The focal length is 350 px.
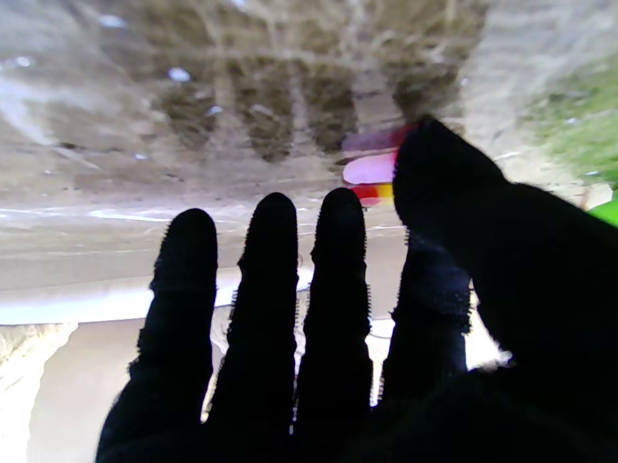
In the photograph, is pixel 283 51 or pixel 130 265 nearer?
pixel 283 51

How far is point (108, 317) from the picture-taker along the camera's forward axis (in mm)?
465

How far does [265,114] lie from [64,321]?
52.1 cm

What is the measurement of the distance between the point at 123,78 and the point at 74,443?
1.590 ft

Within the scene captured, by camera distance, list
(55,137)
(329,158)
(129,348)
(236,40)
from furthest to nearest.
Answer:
(129,348) > (329,158) > (55,137) > (236,40)

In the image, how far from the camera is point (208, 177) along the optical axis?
0.408 ft

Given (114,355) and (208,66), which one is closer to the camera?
(208,66)

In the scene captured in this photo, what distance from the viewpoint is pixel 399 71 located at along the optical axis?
2.52 inches

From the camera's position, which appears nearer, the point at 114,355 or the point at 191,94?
the point at 191,94

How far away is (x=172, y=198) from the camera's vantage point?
15.3 centimetres

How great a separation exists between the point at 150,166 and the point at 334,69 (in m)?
0.073

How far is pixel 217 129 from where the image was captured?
0.278 ft

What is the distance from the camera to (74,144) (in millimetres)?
91

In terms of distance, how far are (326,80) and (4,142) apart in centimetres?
8.2

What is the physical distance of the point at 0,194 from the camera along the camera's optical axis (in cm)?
13.3

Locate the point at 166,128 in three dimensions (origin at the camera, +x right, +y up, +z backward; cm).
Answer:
(-3.4, 2.4, -8.3)

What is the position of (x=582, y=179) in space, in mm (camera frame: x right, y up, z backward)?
(122, 23, -154)

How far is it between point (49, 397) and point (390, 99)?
1.820ft

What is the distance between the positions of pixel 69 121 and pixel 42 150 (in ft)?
0.080

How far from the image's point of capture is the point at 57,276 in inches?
17.89

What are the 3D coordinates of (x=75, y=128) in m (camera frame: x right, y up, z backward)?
(-0.054, 0.024, -0.081)

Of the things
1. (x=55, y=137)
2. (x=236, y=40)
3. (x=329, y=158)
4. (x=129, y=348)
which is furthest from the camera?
(x=129, y=348)

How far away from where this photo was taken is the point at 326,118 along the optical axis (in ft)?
0.269
